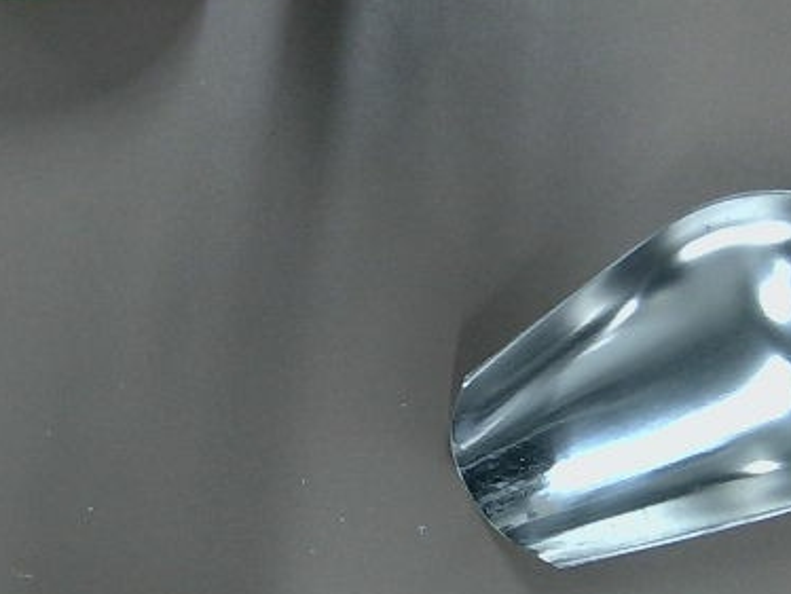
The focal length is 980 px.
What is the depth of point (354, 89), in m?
0.35
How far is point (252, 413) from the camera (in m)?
0.34
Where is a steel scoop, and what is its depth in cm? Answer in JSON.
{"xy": [745, 368], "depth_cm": 31.3}
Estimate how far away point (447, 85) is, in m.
0.35
